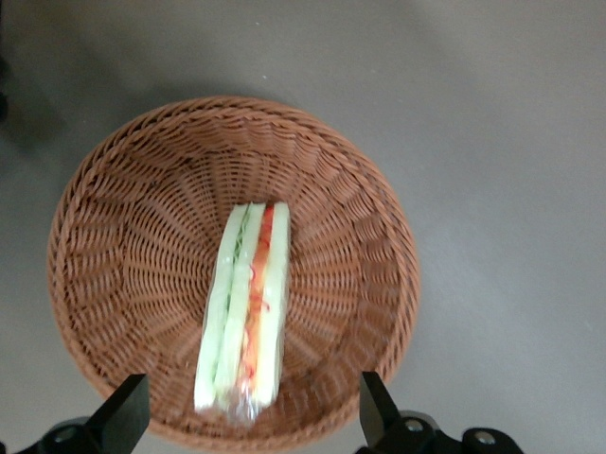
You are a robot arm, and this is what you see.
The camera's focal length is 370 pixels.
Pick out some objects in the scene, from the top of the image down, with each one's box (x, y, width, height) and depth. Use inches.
brown wicker basket: [47, 96, 372, 356]; 12.7 in
wrapped sandwich: [194, 202, 96, 221]; 8.9 in

